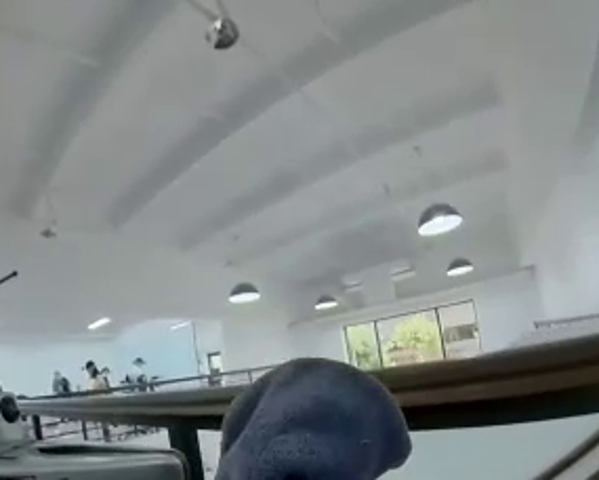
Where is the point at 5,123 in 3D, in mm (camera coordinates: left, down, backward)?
(3250, -1586, -2847)

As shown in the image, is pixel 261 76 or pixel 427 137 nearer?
pixel 261 76

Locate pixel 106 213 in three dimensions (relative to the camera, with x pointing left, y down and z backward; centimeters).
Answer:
(338.5, -61.5, -517.3)

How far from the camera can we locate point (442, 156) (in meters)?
5.614

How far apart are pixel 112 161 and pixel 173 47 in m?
1.966

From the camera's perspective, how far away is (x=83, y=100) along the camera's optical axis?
10.386ft

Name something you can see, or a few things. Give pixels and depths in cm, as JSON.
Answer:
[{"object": "cloth", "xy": [301, 428], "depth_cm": 9.5}]

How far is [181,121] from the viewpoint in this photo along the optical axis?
13.321ft

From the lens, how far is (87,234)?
211.10 inches

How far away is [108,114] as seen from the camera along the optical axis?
11.584 ft

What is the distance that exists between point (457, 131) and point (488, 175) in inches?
66.31

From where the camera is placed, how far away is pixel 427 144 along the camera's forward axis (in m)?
5.272

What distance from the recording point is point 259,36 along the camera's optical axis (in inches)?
129.56

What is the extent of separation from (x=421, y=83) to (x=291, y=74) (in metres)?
1.719

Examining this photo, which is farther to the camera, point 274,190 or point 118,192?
point 274,190

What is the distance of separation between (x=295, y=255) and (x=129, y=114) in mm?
4285

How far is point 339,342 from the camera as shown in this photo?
746.7 cm

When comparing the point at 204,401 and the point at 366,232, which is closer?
the point at 204,401
